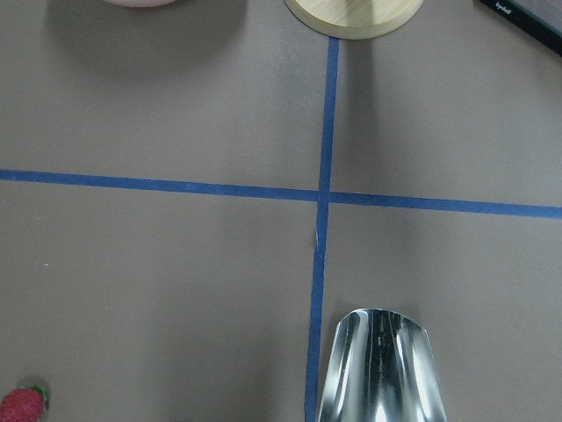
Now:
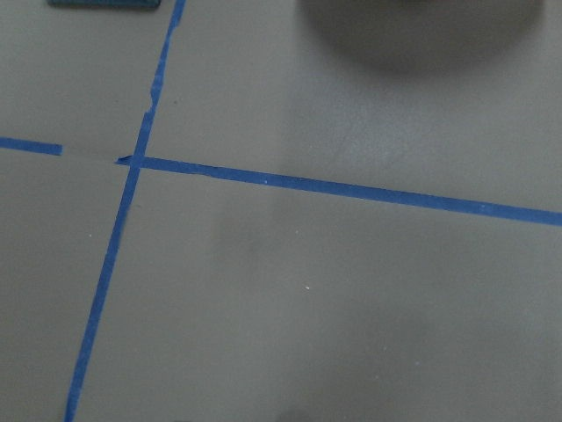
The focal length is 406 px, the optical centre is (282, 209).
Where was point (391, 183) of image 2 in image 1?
[118, 171]
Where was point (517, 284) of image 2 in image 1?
[214, 245]
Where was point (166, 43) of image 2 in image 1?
out of view
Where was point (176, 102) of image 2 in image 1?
out of view
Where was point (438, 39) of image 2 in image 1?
[161, 48]
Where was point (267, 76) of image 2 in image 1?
[18, 87]
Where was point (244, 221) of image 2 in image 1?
out of view
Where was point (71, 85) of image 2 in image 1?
out of view
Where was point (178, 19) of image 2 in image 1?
out of view
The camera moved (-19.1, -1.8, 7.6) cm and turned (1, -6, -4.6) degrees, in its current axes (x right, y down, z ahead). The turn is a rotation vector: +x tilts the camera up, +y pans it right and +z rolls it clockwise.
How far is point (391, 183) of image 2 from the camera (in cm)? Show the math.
Match in image 1: (118, 171)
Lens distortion: small
With the camera's turn undone = (118, 171) rotated by (-1, 6, 4.6) degrees = (169, 168)
Shift in x = 169 - 391 = -222 px
Pixels from centre = 169 - 282 = -113 px
Depth = (focal length * move right - pixels from centre * move ahead) / shift = (406 * (-19.1) - (-113) * 7.6) / (-222) = (-7754.6 - (-858.8)) / (-222) = -6895.8 / (-222) = 31.1 cm
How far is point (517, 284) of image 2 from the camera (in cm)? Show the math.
Match in image 1: (214, 245)
Lens distortion: small
With the camera's turn undone = (214, 245) rotated by (-1, 6, 4.6) degrees = (254, 248)
Shift in x = 254 - 517 = -263 px
Pixels from centre = 254 - 282 = -28 px
Depth = (focal length * move right - pixels from centre * move ahead) / shift = (406 * (-19.1) - (-28) * 7.6) / (-263) = (-7754.6 - (-212.8)) / (-263) = -7541.8 / (-263) = 28.7 cm
